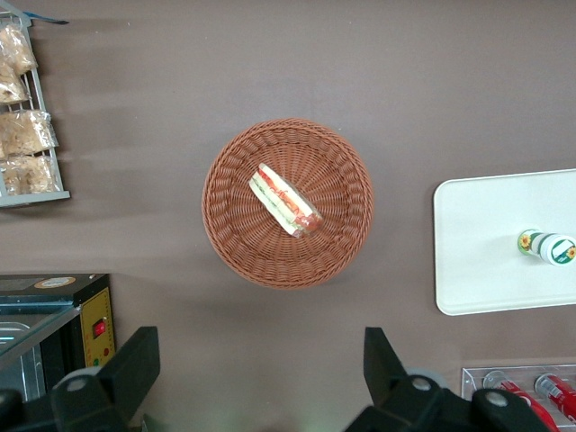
Find the distance between the gum at (546, 246) and the camera. -> 0.570 m.
Quick one: depth of the point at (40, 265)? -> 0.641 m.
Is the point at (511, 363) nearer than 0.32 m to the camera or not? -> No.
Length of the straight line joining the point at (40, 265) and the gum at (546, 246)? -> 0.889 m.
